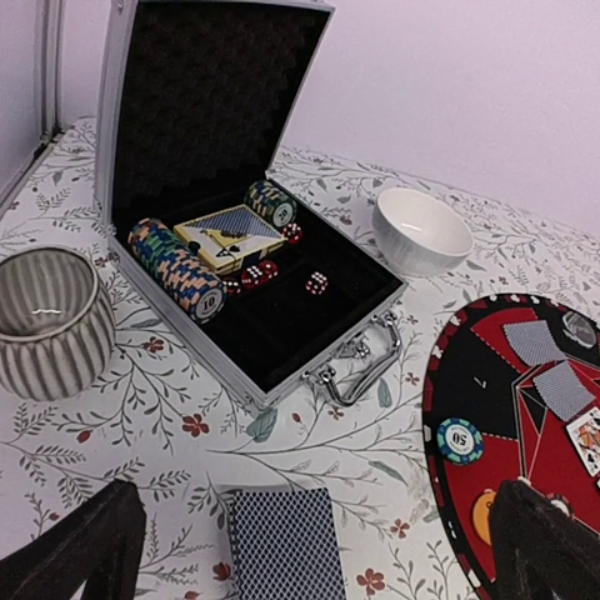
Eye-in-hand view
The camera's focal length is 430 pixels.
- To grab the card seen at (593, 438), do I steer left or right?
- Right, I think.
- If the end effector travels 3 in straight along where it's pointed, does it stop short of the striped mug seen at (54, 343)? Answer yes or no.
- Yes.
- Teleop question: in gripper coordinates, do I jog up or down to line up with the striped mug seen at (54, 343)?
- It's down.
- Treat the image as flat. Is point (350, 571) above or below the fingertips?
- Point (350, 571) appears below the fingertips in the image.
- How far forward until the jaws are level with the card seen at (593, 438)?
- The card seen at (593, 438): 21.4 cm.
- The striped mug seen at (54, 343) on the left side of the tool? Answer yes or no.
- Yes.
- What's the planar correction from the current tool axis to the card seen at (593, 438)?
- You'd move 30.0 cm right and 21.7 cm down.
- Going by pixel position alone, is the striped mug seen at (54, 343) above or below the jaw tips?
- In the picture, the striped mug seen at (54, 343) is above the jaw tips.
